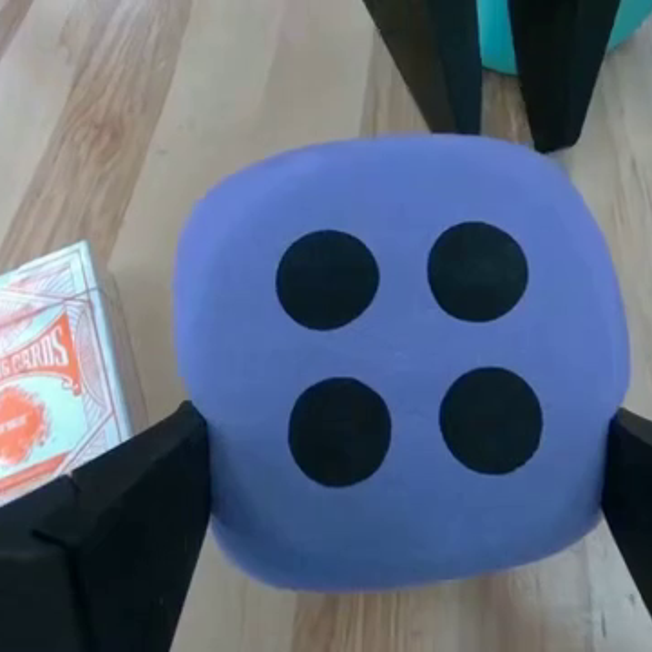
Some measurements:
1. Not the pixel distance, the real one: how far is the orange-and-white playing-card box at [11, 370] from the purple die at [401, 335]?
14.1 cm.
